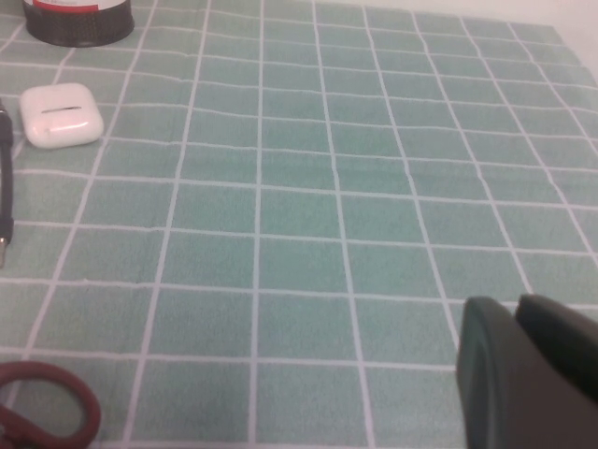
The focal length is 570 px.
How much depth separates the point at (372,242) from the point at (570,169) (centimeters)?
9cm
